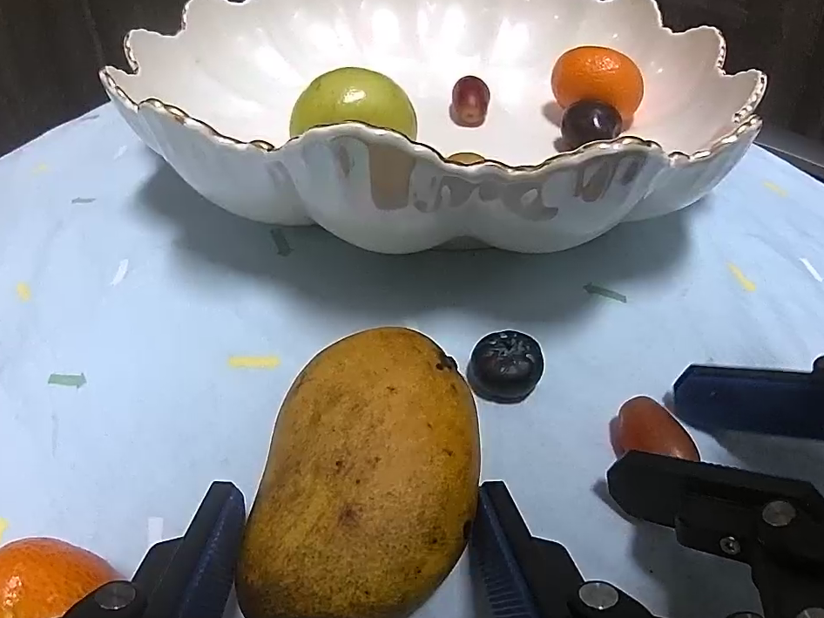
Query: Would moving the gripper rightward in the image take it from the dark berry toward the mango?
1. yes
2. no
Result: 2
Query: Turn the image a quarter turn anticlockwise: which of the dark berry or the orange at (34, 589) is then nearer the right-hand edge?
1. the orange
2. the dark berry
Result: 1
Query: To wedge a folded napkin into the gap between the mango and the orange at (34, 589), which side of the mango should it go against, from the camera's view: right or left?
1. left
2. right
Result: 1
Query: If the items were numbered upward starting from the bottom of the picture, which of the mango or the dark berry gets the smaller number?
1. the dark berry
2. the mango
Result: 2
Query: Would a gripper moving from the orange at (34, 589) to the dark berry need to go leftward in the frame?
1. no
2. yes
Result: 1
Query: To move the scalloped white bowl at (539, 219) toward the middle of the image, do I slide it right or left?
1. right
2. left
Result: 2
